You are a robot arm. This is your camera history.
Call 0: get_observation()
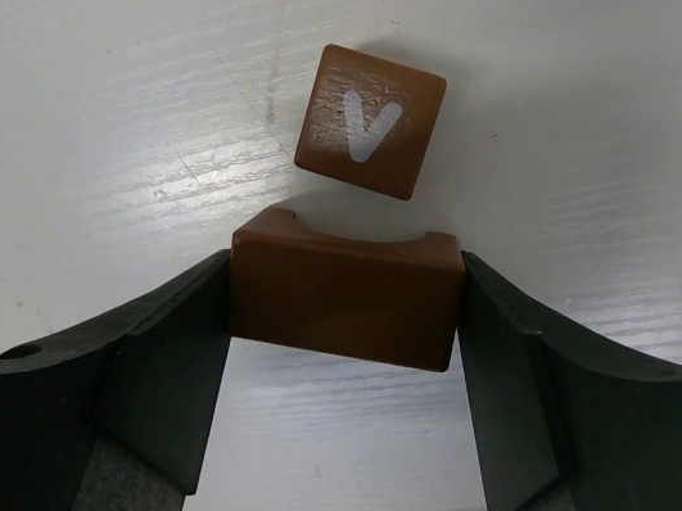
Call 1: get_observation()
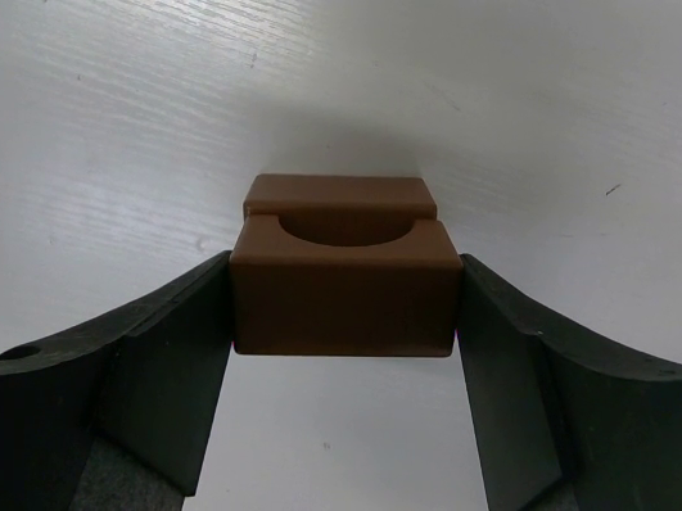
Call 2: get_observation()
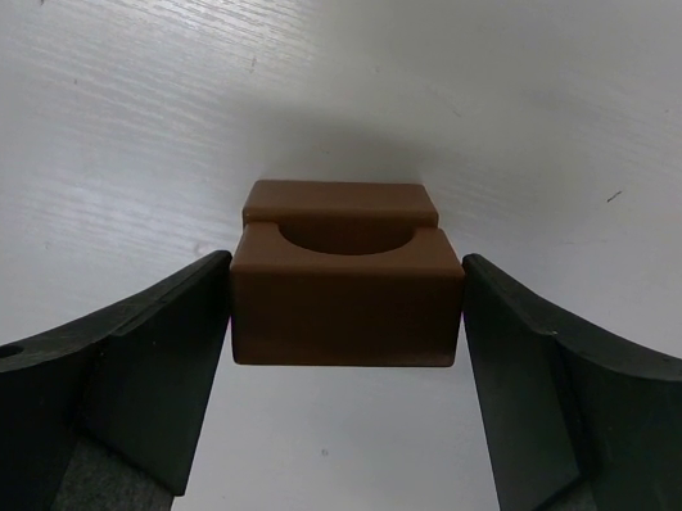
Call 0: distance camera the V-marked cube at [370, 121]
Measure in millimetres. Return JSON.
{"value_mm": 118}
